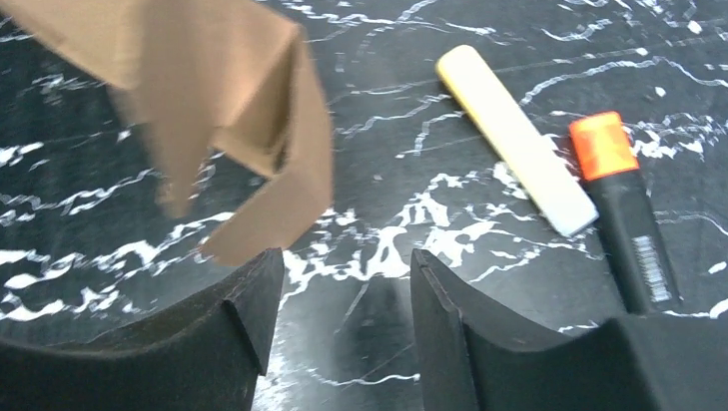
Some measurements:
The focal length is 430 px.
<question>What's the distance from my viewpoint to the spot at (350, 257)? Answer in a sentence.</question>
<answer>The z-distance from the camera to the spot at (350, 257) is 23.5cm.</answer>
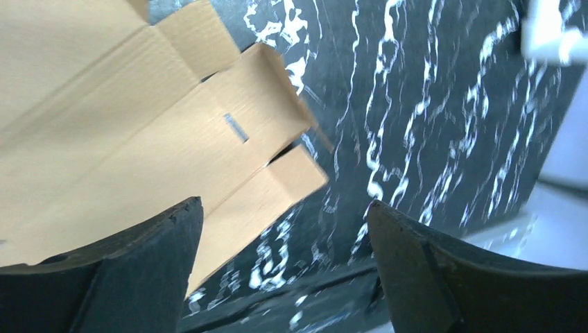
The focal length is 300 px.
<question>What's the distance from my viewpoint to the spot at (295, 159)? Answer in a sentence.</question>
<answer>The z-distance from the camera to the spot at (295, 159) is 27.0cm.</answer>
